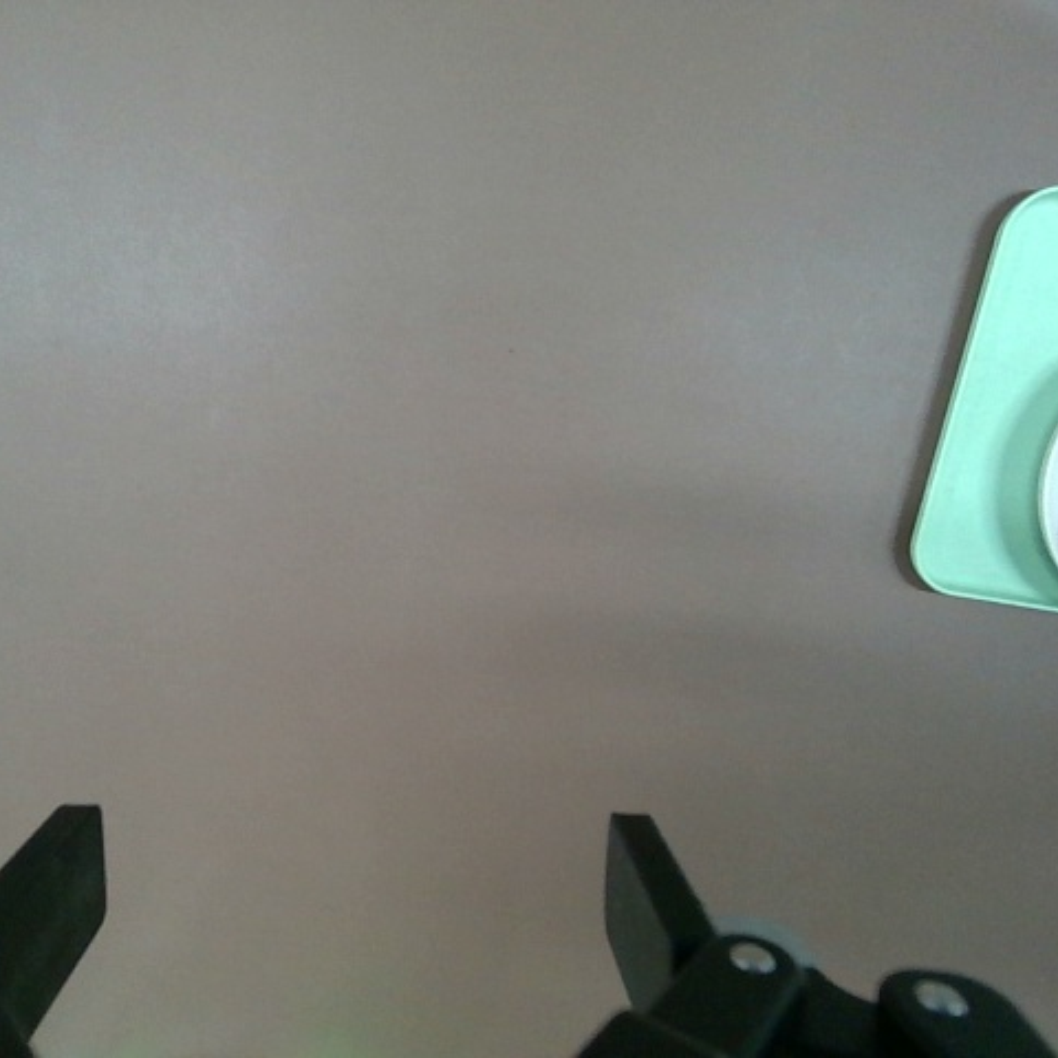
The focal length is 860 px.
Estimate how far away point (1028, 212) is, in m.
0.54
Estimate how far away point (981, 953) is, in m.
0.64
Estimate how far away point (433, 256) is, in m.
0.55
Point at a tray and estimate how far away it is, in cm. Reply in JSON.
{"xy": [988, 441], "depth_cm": 56.6}
